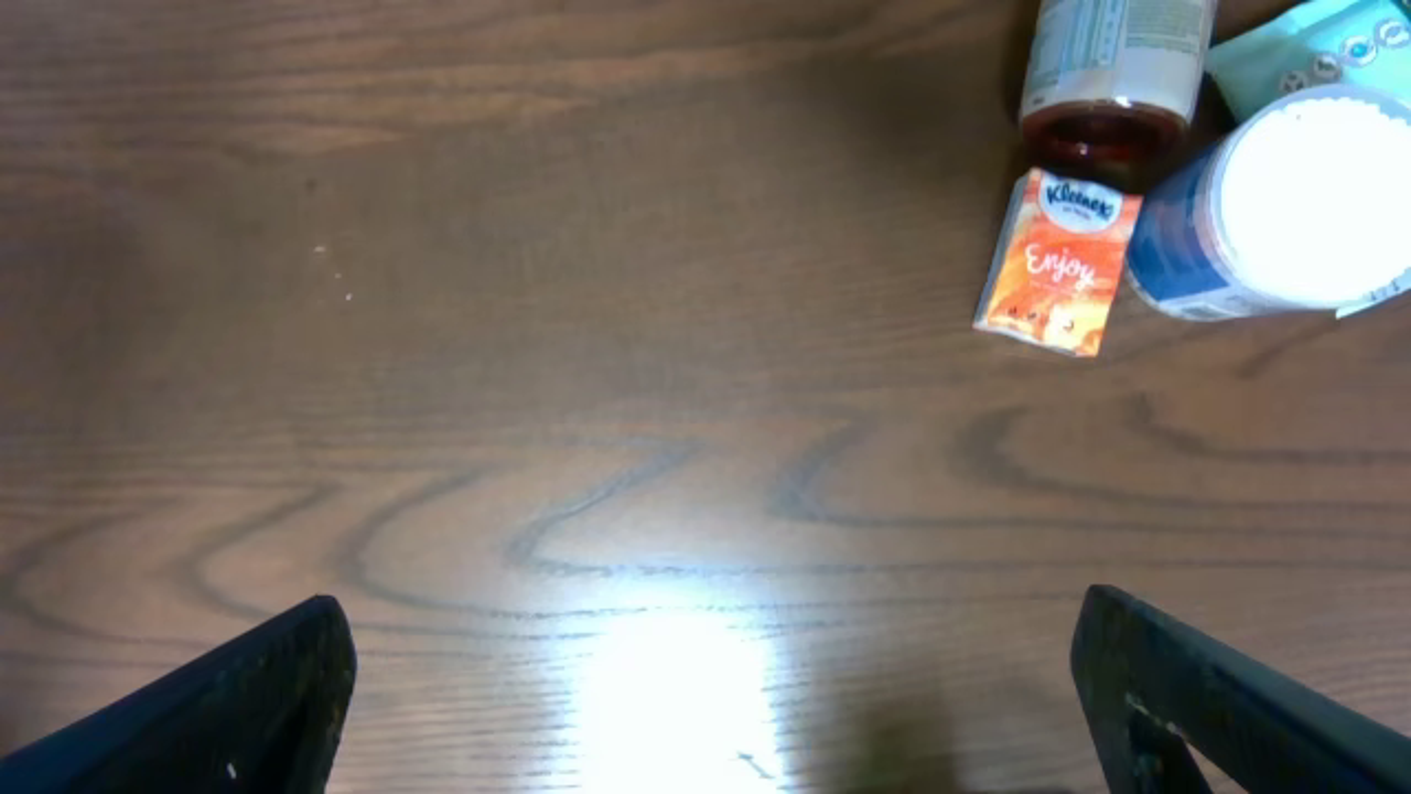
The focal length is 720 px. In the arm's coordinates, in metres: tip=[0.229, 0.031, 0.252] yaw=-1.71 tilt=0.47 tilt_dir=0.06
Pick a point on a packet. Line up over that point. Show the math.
Packet: pixel (1070, 219)
Going straight down, the gripper lands at: (755, 483)
Offset right in the picture ≈ 0.138 m
Offset up in the picture ≈ 0.119 m
Picture right, in the arm's axes = (cos(yaw), sin(yaw)) = (cos(-1.71), sin(-1.71)) = (-0.139, -0.990)
Picture up, in the arm's axes = (-sin(yaw), cos(yaw)) = (0.990, -0.139)
Move = offset right * picture right + offset up * picture up = 0.138 * (-0.139, -0.990) + 0.119 * (0.990, -0.139) = (0.099, -0.153) m
New position = tip + move = (0.229, 0.031) + (0.099, -0.153) = (0.328, -0.122) m
Distance to move = sqrt(0.099^2 + (-0.153)^2) = 0.182 m
Lined up before moving (within 0.02 m)? 0.182 >= 0.02, so no
